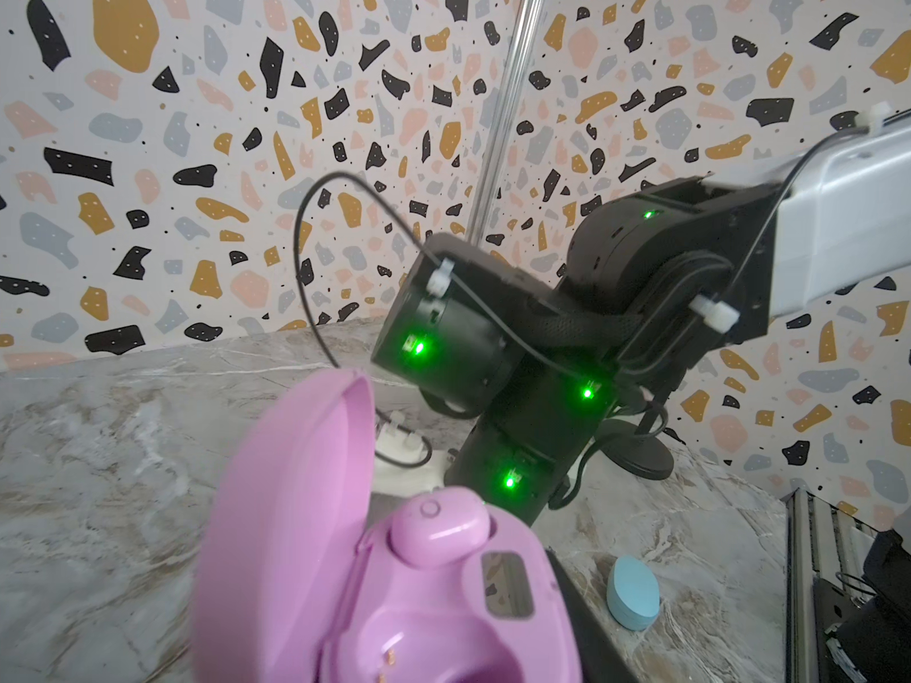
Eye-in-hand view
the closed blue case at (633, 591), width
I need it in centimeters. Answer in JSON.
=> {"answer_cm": 5.0}
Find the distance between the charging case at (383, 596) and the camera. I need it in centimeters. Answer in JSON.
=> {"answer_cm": 6.6}
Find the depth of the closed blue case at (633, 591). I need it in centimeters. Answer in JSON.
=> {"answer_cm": 34.3}
